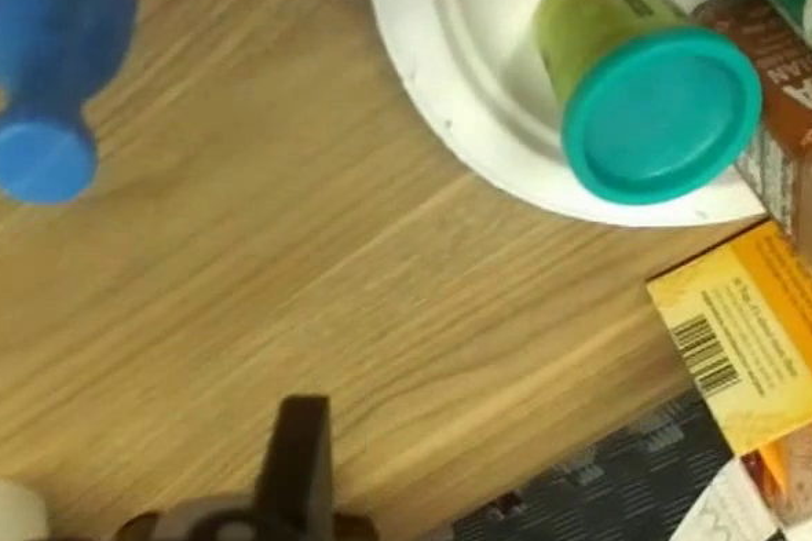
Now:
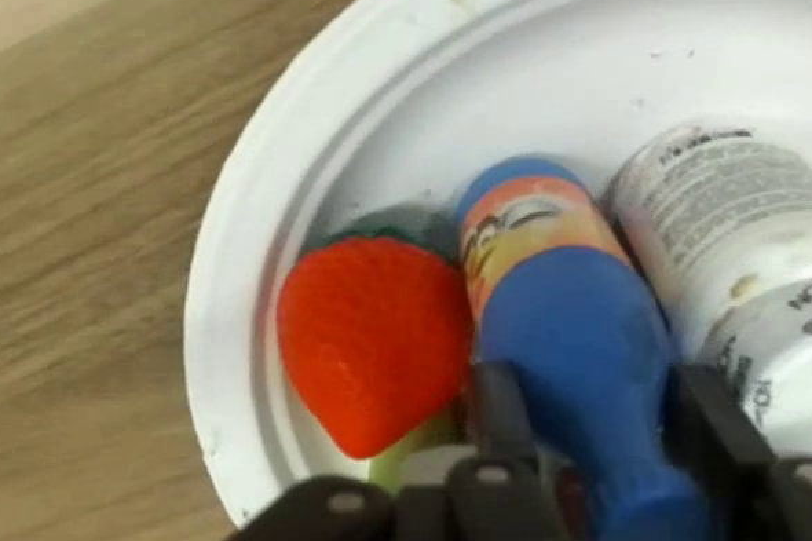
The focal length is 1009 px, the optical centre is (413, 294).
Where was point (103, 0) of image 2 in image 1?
out of view
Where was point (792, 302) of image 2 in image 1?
out of view
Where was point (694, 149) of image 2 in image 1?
out of view
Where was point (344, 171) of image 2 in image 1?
out of view
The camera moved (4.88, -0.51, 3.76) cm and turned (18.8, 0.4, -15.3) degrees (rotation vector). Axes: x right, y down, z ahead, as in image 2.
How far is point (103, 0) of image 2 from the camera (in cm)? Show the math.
Same point in image 1: out of view, so can't triangulate
Depth ≈ 20.8 cm
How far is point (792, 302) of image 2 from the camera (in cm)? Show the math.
Same point in image 1: out of view, so can't triangulate
Depth ≈ 15.9 cm
